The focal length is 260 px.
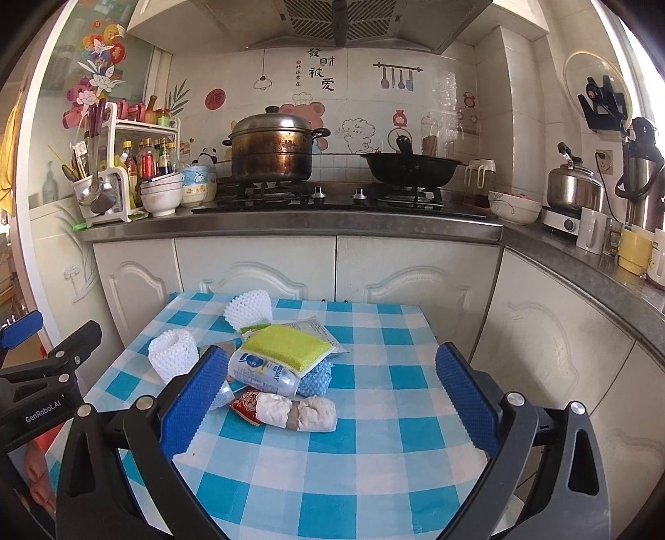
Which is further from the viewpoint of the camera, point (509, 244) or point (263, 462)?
point (509, 244)

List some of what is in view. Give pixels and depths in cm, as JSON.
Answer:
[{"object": "squashed bottle", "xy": [261, 371], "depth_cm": 29.6}, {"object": "rolled white wad", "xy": [297, 411], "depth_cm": 27.0}]

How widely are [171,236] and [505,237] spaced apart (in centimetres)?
80.6

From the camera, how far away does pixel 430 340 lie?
1.501 ft

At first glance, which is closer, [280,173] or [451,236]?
[451,236]

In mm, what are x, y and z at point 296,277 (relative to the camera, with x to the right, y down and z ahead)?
(-88, 5, 583)

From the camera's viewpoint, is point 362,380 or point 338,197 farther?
point 338,197

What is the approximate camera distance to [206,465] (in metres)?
0.203

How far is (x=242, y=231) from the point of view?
0.539m

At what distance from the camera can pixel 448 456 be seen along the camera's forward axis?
0.753 ft

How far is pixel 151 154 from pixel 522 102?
52.06 inches

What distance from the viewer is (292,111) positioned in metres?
0.882

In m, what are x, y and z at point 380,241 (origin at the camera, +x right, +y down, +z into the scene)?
(0.100, -0.074, 0.545)

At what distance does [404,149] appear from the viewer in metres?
0.493

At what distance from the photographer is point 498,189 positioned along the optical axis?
0.797 m

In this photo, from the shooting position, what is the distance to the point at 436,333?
63.3cm

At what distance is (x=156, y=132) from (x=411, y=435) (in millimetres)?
1101

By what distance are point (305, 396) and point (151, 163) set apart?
2.745ft
